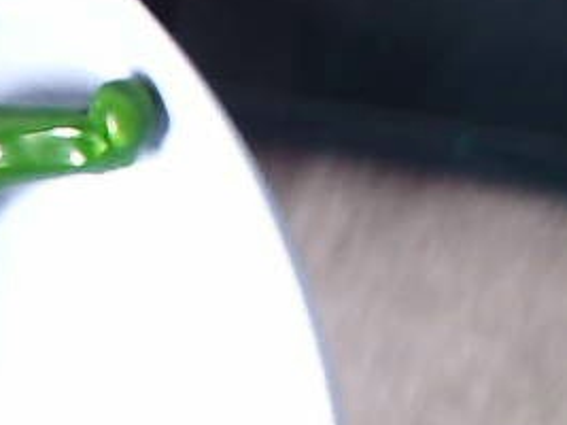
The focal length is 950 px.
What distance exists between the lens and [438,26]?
22.9 centimetres

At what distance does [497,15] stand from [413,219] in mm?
51

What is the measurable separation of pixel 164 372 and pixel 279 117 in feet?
0.36

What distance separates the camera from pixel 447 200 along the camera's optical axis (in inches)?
8.97

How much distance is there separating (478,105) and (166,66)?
4.26 inches

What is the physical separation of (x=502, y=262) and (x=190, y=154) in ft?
0.33

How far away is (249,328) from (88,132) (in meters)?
0.04

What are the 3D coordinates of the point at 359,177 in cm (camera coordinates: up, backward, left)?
(0.9, -24.0, -1.9)

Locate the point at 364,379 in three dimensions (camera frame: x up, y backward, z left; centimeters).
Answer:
(-4.2, -23.5, -2.0)

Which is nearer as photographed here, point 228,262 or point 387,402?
point 228,262

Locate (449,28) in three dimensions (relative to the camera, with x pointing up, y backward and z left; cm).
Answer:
(4.3, -22.8, -3.9)

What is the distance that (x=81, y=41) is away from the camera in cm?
15.2

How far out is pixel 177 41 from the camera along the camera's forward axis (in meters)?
0.27

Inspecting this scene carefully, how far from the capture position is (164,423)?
155mm

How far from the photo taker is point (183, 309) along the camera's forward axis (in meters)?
0.15

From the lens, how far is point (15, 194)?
167mm

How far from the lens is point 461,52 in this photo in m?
0.23

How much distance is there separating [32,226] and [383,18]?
109 mm

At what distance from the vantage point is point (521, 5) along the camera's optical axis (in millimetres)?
220
